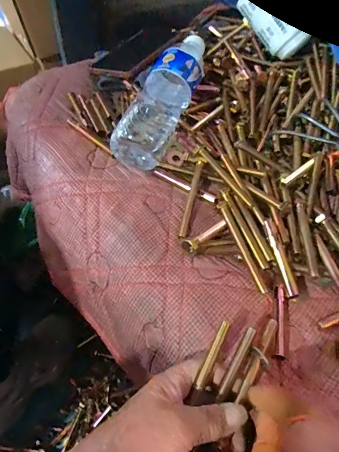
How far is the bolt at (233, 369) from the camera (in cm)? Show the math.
Endpoints: (252, 328), (218, 401)
Physical size ≈ 6.4 cm
Apparent size = sqrt((252 - 218)^2 + (401 - 328)^2) = 81 px
Focal length ≈ 330 px
Distance from the camera = focal length * physical size / apparent size = 330 * 6.4 / 81 = 26.1 cm
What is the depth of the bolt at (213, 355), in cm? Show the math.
Endpoints: (227, 321), (196, 390)
Physical size ≈ 5.9 cm
Apparent size = sqrt((227 - 196)^2 + (390 - 321)^2) = 76 px
Distance from the camera = focal length * physical size / apparent size = 330 * 5.9 / 76 = 25.6 cm
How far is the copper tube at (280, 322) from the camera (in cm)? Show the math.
Endpoints: (280, 285), (280, 357)
Physical size ≈ 6.5 cm
Apparent size = 357 - 285 = 72 px
Distance from the camera = focal length * physical size / apparent size = 330 * 6.5 / 72 = 29.8 cm
